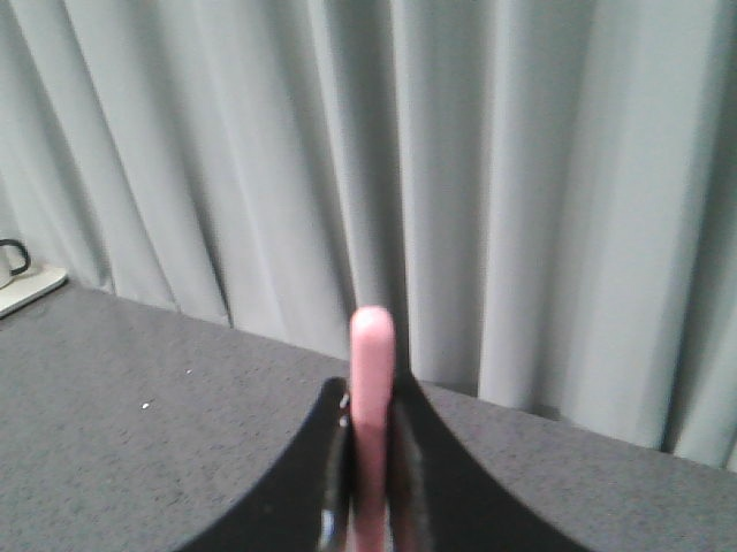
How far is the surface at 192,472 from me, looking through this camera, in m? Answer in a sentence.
From the lens, the surface at 192,472 is about 0.586 m away.

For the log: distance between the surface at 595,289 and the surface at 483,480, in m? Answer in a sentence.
In the real scene, the surface at 595,289 and the surface at 483,480 are separated by 0.516 m, point to point.

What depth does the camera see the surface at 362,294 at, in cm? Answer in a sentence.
The surface at 362,294 lies at roughly 67.4 cm from the camera.

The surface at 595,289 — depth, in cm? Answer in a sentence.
From the viewpoint of this photo, the surface at 595,289 is 54.8 cm away.

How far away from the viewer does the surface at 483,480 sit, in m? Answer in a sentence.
From the lens, the surface at 483,480 is about 0.075 m away.

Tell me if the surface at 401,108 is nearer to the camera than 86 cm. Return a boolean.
true

